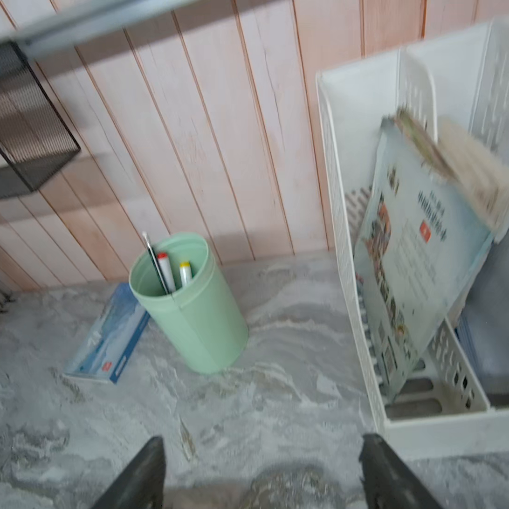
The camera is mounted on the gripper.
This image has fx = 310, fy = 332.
> Camera distance of the mint-green pen cup at (196, 315)? Use millimetres. No need to be exact.
376
> Planning a pinch grasp: is the mint-green pen cup at (196, 315) narrower than the 150 mm finger gap?
yes
> Estimate the actual length of the mint-green pen cup at (196, 315). Use millimetres. No need to be exact.
188
